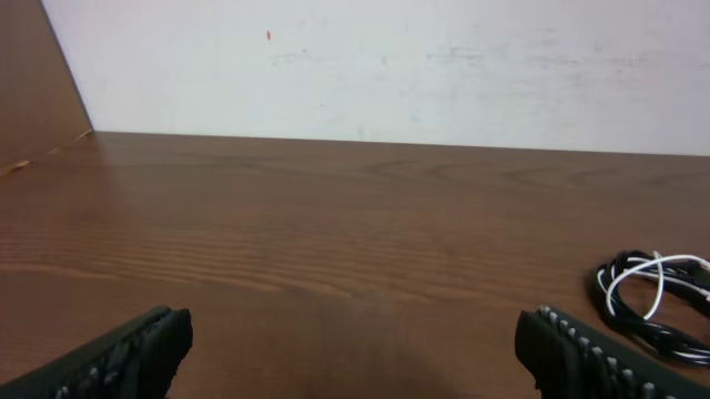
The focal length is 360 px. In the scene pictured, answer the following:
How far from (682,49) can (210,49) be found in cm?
68.2

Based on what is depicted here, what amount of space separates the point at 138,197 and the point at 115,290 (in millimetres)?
169

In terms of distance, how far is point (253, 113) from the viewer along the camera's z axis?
59.9 centimetres

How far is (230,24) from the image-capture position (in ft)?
1.74

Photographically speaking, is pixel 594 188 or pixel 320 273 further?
pixel 594 188

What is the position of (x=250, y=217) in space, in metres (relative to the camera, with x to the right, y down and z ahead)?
(-0.126, 0.021, 0.422)

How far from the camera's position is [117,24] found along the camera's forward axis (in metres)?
0.54

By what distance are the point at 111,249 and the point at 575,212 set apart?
525mm

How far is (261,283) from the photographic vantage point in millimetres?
333

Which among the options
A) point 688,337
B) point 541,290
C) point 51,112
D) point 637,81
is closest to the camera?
point 688,337

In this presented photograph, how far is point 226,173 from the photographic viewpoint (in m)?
0.51

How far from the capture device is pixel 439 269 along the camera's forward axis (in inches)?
13.77

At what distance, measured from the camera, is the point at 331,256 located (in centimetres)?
36.6

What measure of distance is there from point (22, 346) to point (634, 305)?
0.50 meters

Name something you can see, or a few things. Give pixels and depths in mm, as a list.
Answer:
- brown side panel (40, 90): 544 mm
- white wall (387, 67): 542 mm

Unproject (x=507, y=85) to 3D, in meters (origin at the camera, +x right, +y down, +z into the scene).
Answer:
(0.225, -0.172, 0.541)

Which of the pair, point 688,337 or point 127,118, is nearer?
point 688,337

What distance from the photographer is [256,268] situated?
1.145 feet
